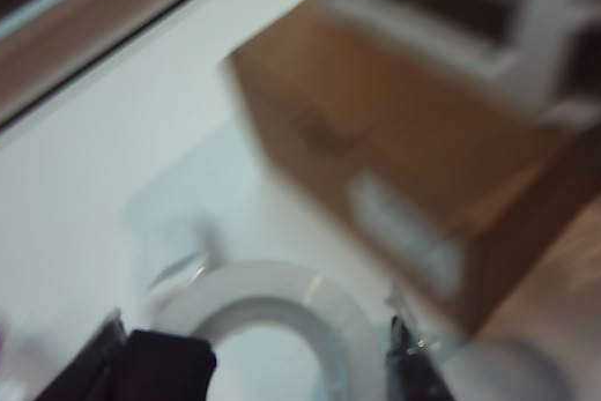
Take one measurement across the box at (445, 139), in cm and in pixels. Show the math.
True span ≈ 17.7 cm
Edges: (295, 9), (556, 235)
Apparent span = √((556 − 295)² + (235 − 9)²) = 345 px
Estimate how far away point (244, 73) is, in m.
0.280
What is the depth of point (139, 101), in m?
0.407
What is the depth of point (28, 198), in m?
0.362
